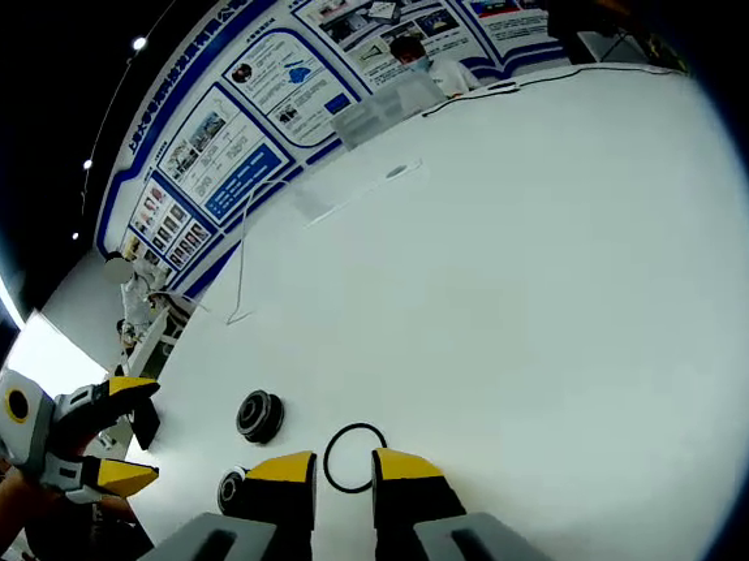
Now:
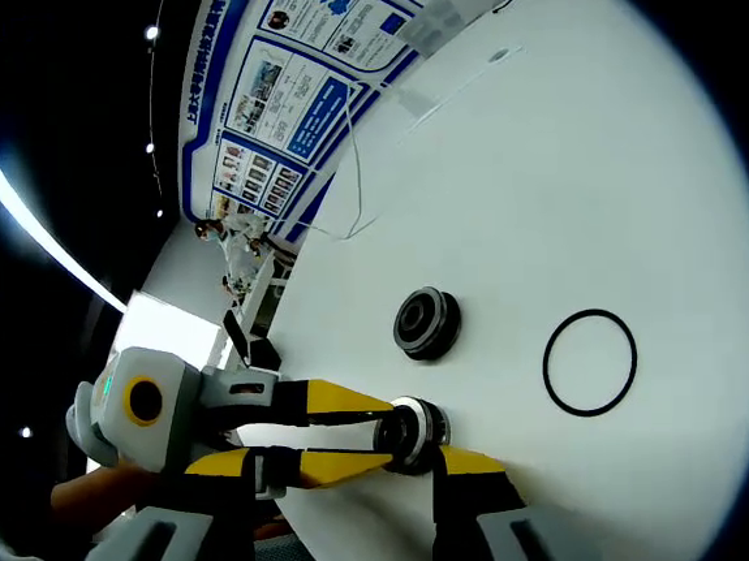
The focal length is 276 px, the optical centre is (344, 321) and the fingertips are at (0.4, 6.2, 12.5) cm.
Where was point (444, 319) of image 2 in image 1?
[268, 415]
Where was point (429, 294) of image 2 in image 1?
[260, 396]
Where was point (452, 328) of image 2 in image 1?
[275, 422]
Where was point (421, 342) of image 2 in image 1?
[252, 430]
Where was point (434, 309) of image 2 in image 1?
[262, 407]
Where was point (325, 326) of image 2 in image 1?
[196, 401]
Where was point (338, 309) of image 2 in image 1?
[207, 389]
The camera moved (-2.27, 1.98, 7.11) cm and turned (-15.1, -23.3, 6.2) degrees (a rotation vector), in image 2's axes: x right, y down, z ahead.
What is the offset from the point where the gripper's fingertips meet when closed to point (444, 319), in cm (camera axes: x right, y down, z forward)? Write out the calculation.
Match in image 1: (268, 415)
Lens distortion: too large to triangulate
Estimated depth: about 14.4 cm
Right of the camera: about 5.5 cm
Down from the camera: about -0.1 cm
From the fingertips = (right, down, depth) - fingertips = (5.5, -0.1, 14.4) - (0.4, 6.2, 12.5) = (5.1, -6.3, 1.9) cm
Between the fingers? no
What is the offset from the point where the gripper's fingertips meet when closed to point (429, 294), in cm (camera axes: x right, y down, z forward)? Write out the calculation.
Match in image 1: (260, 396)
Lens distortion: too large to triangulate
Estimated depth: about 15.7 cm
Right of the camera: about 5.0 cm
Down from the camera: about -1.6 cm
From the fingertips = (right, down, depth) - fingertips = (5.0, -1.6, 15.7) - (0.4, 6.2, 12.5) = (4.6, -7.8, 3.2) cm
Between the fingers? no
